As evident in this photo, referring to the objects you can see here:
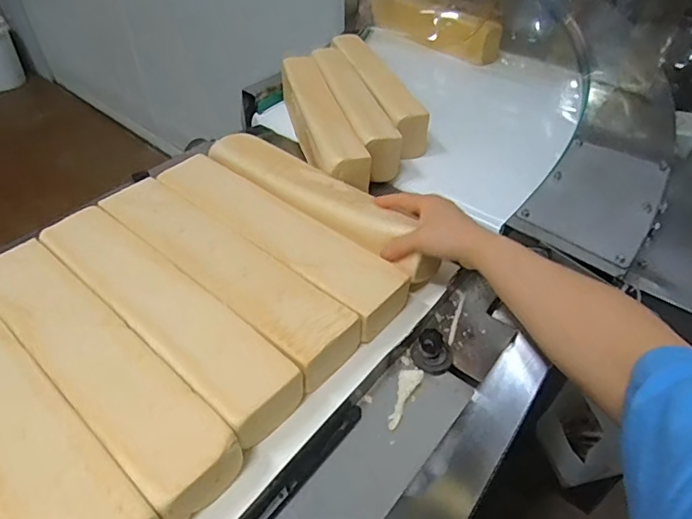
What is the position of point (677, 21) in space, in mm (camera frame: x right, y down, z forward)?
(533, -383, 795)

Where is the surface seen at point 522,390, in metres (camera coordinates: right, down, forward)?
(0.181, 0.135, 0.506)

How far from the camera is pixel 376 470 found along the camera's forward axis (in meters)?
0.415

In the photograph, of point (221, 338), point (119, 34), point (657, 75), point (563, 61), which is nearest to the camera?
point (221, 338)

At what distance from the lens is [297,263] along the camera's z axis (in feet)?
1.718

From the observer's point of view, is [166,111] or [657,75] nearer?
[657,75]

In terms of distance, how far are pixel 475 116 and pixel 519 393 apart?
739 mm

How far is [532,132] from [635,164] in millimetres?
360

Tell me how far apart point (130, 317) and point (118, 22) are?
5.933 ft

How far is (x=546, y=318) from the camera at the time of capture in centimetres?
41.8

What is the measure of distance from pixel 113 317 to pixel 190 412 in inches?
5.31

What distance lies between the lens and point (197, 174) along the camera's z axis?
632mm

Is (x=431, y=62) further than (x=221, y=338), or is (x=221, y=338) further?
(x=431, y=62)

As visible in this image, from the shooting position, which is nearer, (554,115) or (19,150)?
(554,115)

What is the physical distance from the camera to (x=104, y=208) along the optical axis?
59.0cm

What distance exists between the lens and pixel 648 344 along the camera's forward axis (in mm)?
361

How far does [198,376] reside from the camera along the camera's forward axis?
0.427m

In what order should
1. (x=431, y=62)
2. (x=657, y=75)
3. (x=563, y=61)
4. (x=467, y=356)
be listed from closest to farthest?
1. (x=467, y=356)
2. (x=657, y=75)
3. (x=563, y=61)
4. (x=431, y=62)

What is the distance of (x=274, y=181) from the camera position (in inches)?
24.46

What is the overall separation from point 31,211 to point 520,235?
1.983 m

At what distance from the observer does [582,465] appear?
1.967 ft

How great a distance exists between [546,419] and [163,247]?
54.0cm

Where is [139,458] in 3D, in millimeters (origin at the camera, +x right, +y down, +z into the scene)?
(-157, 151, 375)
